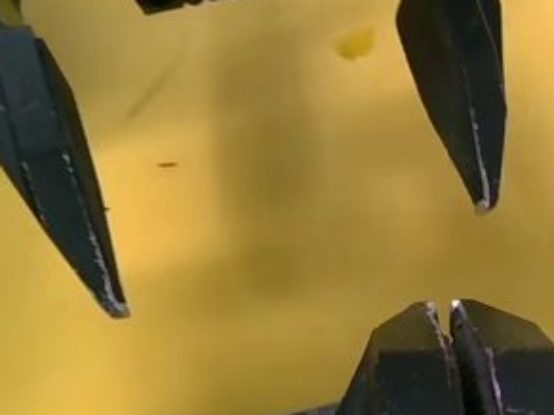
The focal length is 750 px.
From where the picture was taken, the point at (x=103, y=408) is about 16.4 centimeters away.
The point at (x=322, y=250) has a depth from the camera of 17.5 centimeters.
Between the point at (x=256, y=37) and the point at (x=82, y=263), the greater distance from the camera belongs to the point at (x=256, y=37).
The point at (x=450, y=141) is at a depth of 15.4 centimeters.
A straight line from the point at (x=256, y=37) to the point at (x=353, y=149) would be 5.5 centimeters long.
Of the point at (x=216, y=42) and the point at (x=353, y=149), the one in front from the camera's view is the point at (x=353, y=149).
